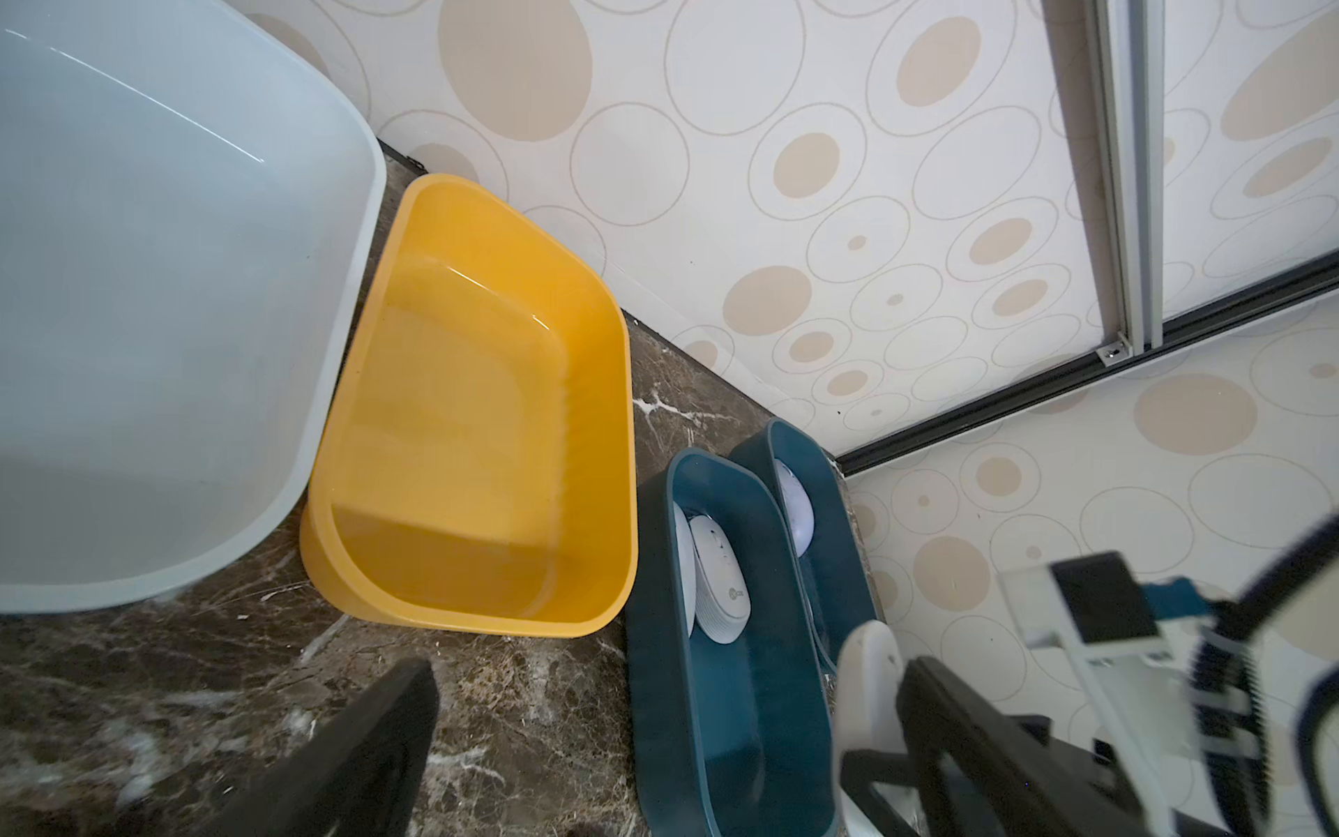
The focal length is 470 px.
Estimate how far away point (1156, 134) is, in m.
0.38
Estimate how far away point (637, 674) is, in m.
0.29
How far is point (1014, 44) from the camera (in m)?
0.35
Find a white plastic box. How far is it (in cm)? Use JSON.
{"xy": [192, 169], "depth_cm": 23.4}
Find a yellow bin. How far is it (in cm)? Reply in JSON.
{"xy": [471, 515], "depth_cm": 27.1}
